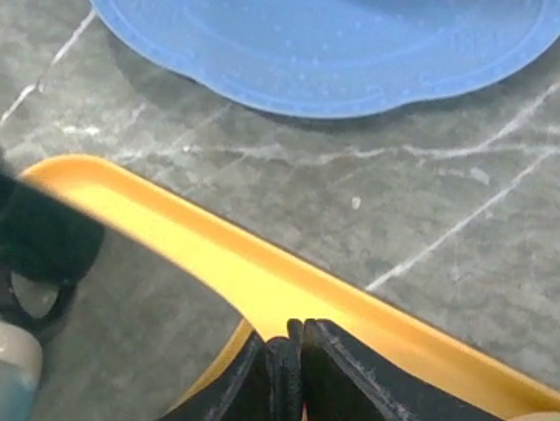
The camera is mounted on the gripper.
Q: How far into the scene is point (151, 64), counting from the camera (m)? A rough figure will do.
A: ~0.33 m
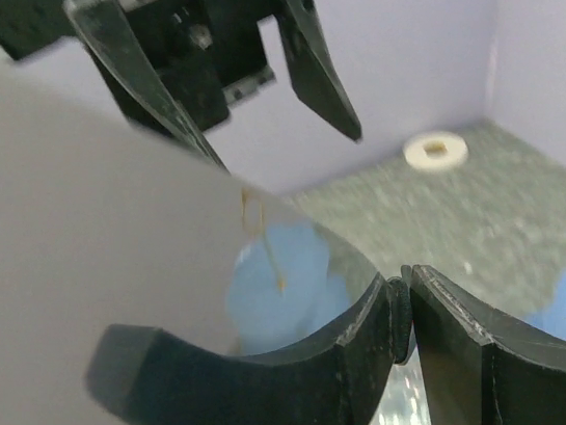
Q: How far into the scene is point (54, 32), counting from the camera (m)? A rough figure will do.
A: ~0.33 m
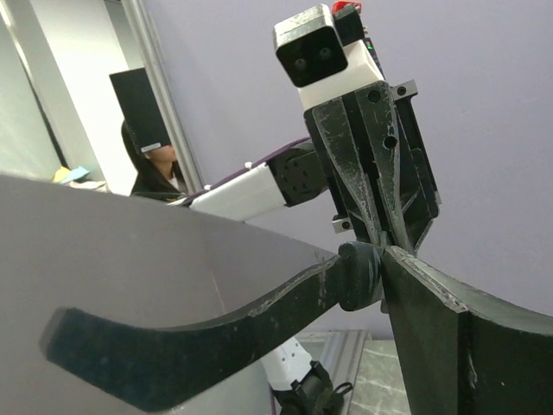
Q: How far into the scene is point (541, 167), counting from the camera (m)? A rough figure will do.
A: ~0.62 m
